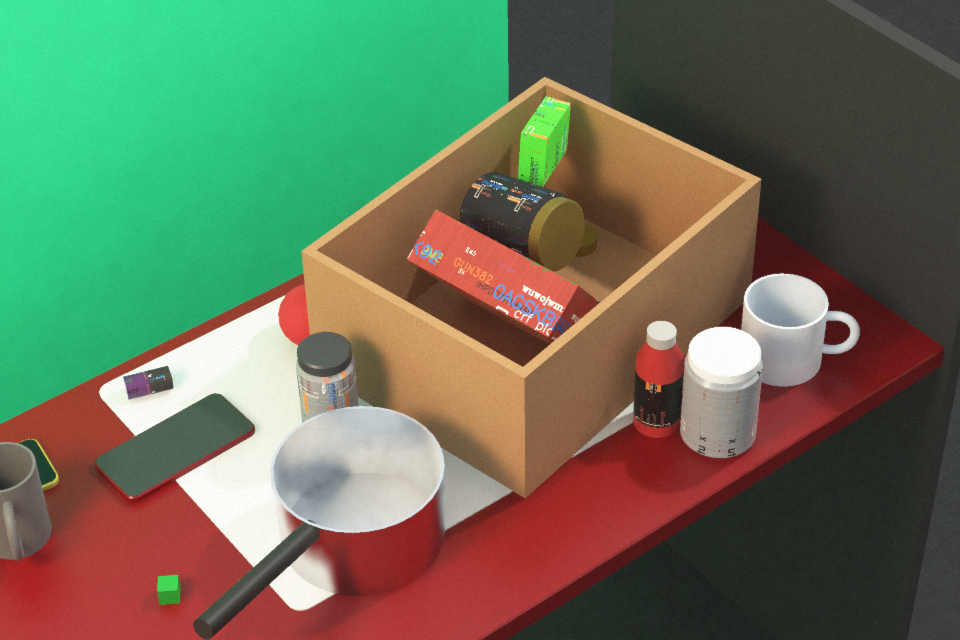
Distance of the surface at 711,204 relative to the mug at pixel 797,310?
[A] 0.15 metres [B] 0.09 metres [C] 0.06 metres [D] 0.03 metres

A

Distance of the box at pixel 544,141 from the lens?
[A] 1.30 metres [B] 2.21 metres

B

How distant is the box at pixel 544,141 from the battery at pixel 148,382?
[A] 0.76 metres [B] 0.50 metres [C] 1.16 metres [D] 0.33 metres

B

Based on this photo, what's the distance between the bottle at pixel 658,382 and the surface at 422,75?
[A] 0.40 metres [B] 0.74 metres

B

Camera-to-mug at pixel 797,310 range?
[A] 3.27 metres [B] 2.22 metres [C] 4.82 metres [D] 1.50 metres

B

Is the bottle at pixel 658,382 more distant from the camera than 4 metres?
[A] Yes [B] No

B

